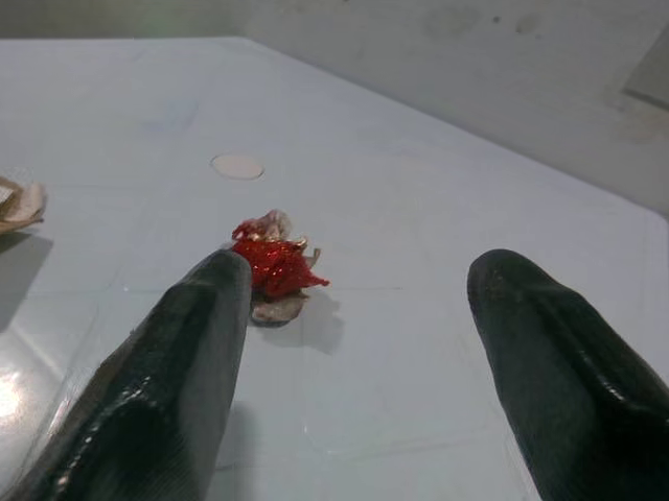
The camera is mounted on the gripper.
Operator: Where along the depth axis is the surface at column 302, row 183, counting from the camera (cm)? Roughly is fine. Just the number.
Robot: 40
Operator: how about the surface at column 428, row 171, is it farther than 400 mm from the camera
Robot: Yep
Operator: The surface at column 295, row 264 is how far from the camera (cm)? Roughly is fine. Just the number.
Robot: 25
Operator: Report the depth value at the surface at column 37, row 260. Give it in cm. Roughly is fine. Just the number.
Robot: 25
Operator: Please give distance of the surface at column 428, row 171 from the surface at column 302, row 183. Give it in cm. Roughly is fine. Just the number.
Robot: 17
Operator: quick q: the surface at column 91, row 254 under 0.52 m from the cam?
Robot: Yep
